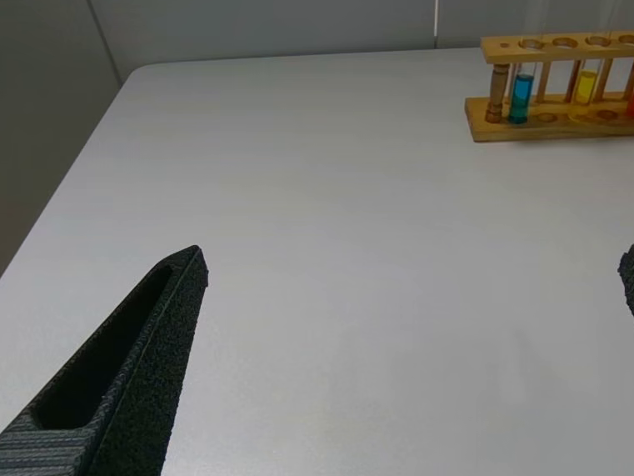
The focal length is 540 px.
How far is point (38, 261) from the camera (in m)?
0.421
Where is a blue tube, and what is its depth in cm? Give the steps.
Location: (522, 83)
Edge pixels: (516, 123), (525, 73)
Apparent size = sqrt((525 - 516)**2 + (123 - 73)**2) = 51 px
True size ~ 4.5 cm
Distance from the camera = focal length * true size / apparent size = 540 * 4.5 / 51 = 47.6 cm
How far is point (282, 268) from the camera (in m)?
0.403
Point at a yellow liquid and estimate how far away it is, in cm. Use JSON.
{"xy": [585, 81], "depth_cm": 51.9}
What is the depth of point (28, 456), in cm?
7.0
